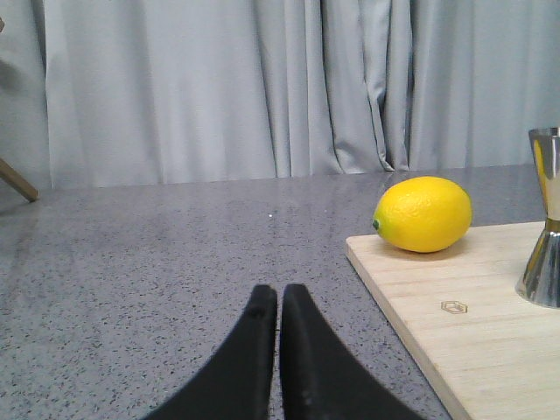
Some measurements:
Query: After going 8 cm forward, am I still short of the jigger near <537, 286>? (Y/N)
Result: Y
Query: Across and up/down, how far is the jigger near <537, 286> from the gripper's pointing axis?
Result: It's 17.7 cm to the right and 9.1 cm down in the gripper's frame.
